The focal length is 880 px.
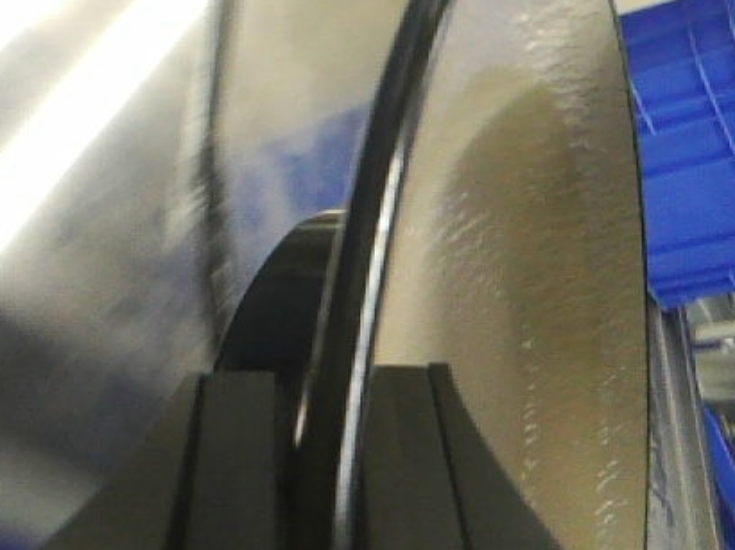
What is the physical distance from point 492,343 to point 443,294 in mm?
29

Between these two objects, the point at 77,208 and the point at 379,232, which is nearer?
the point at 379,232

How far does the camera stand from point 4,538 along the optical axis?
243 mm

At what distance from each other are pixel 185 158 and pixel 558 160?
18.7 cm

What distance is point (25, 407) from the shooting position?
0.856 feet

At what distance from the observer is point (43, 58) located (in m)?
0.296

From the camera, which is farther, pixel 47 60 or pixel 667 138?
pixel 667 138

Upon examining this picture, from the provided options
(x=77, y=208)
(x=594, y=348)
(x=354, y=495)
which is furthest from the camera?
(x=77, y=208)

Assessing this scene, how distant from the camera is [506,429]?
22.0 centimetres

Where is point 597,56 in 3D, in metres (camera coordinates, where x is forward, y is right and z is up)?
(0.216, 0.056, 0.053)

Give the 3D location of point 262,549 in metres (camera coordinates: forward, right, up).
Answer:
(0.081, -0.009, -0.024)

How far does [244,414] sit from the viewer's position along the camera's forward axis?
9.9 centimetres

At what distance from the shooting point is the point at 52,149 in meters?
0.291

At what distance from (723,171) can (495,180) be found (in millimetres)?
623

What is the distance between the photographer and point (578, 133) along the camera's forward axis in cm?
21.9

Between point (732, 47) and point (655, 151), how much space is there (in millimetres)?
116

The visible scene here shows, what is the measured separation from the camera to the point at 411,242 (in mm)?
172

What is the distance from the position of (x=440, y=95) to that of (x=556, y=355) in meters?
0.097

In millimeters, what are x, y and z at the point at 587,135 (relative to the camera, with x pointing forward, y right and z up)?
(223, 55, 35)

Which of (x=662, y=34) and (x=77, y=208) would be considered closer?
(x=77, y=208)

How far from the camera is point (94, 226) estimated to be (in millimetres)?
301

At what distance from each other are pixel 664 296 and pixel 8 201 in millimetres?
799

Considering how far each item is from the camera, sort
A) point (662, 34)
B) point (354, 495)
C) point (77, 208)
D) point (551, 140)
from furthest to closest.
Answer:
1. point (662, 34)
2. point (77, 208)
3. point (551, 140)
4. point (354, 495)
